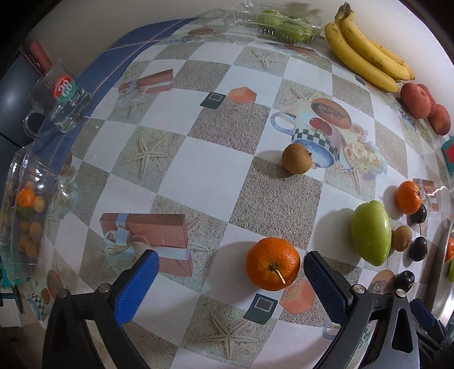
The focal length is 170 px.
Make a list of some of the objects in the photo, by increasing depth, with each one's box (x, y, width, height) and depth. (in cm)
green apple: [351, 200, 41, 66]; 9.5 cm
brown longan: [281, 143, 32, 31]; 12.1 cm

